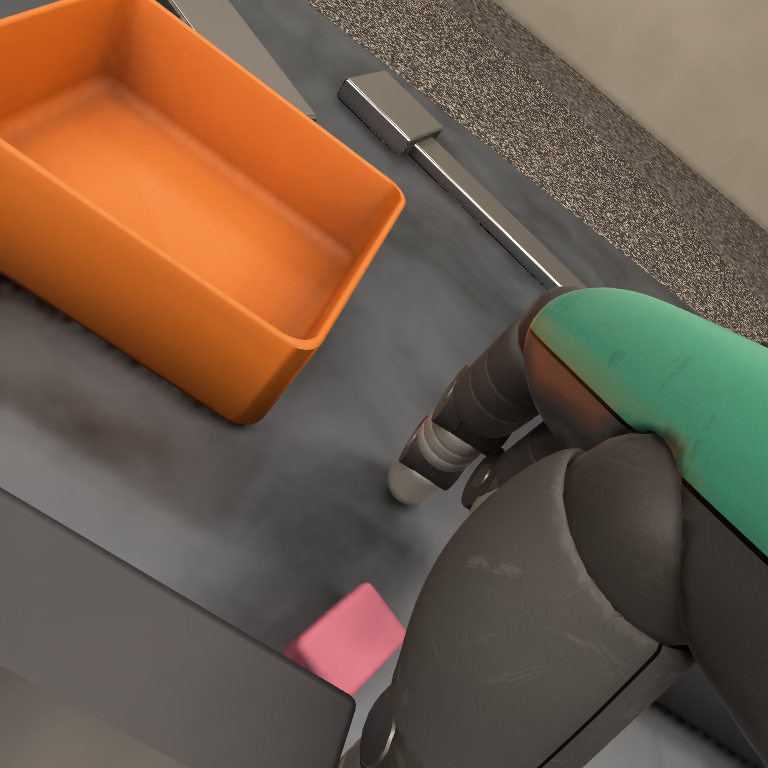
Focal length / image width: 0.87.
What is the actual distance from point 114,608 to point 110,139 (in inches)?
8.96

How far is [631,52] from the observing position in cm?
399.0

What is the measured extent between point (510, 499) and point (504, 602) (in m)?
0.015

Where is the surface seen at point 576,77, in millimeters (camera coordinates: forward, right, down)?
(4047, 1157, -1842)

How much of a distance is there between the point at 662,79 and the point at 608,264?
422.2 centimetres

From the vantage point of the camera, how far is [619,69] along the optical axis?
4.063 meters

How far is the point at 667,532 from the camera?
87 mm

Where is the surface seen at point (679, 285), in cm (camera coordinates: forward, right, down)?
(299.3, 131.3, -43.8)

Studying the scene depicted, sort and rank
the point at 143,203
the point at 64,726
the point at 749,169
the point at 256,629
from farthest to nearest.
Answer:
1. the point at 749,169
2. the point at 143,203
3. the point at 256,629
4. the point at 64,726

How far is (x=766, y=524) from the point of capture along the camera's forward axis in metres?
0.074

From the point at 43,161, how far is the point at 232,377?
0.116 metres

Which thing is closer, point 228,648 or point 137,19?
point 228,648

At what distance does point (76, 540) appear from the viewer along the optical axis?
10.6 centimetres

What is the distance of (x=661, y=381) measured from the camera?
101 mm

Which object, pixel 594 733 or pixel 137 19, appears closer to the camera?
pixel 594 733

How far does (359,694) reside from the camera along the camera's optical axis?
20.3 centimetres

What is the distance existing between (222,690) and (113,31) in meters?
0.269

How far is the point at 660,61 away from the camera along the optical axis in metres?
3.977

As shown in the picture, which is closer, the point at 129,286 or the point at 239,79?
the point at 129,286

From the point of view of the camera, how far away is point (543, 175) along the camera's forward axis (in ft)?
9.412

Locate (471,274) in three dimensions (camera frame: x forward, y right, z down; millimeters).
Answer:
(378, 49, -62)

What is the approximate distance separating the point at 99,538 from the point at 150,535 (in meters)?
0.014

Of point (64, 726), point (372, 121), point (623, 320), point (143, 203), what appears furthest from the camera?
point (372, 121)
